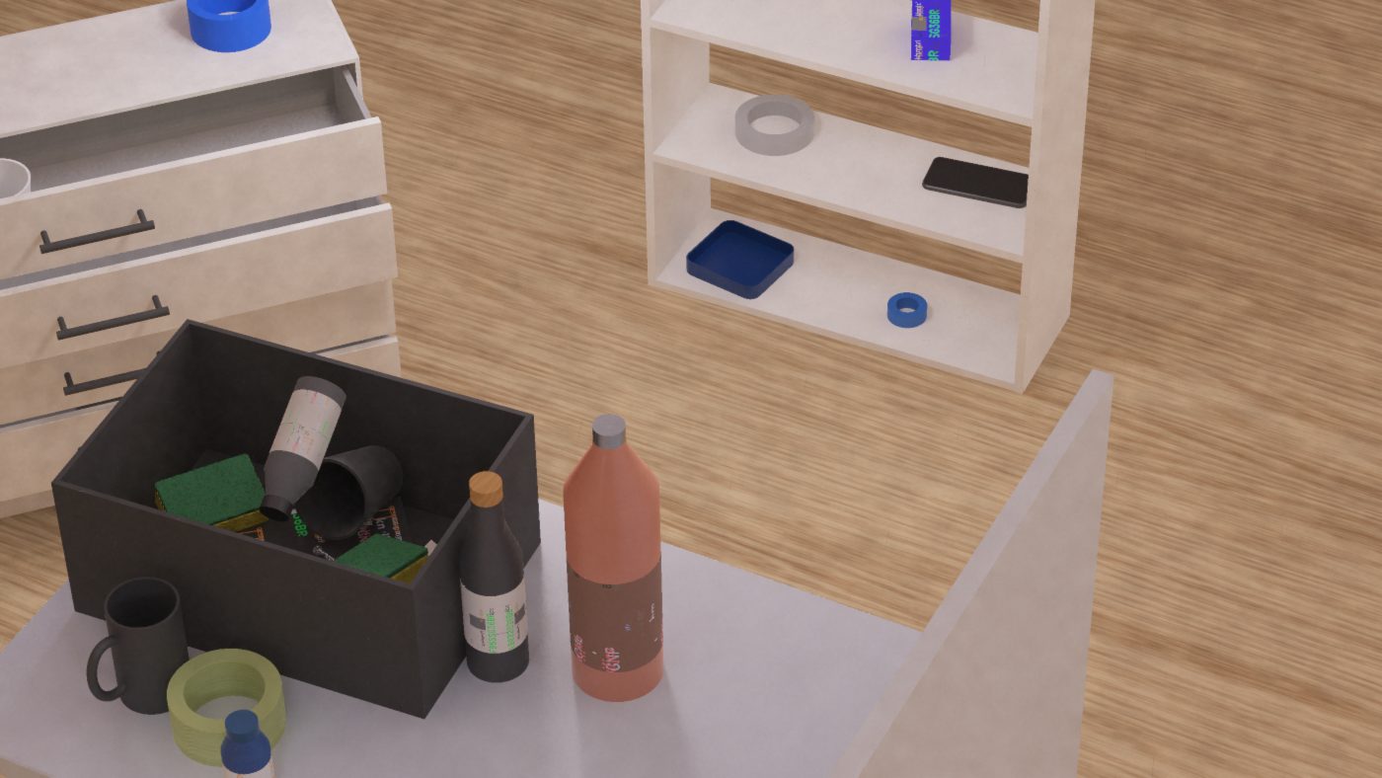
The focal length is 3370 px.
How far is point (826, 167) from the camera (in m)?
4.561
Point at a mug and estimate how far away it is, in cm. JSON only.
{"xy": [141, 644], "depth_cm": 311.2}
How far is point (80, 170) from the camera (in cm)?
416.5
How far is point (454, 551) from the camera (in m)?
3.127
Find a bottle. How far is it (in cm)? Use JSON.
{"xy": [246, 747], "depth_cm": 301.4}
